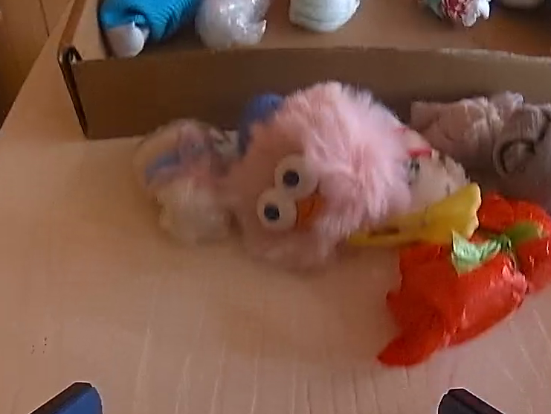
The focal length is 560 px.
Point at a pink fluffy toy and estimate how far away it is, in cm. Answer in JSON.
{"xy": [320, 179], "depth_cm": 18.4}
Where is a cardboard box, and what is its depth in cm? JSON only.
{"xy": [375, 67], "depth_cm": 22.7}
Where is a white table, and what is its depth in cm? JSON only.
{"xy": [201, 358], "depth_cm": 18.6}
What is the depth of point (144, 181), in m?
0.21
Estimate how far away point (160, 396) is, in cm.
17.7
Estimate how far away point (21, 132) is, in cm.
25.7
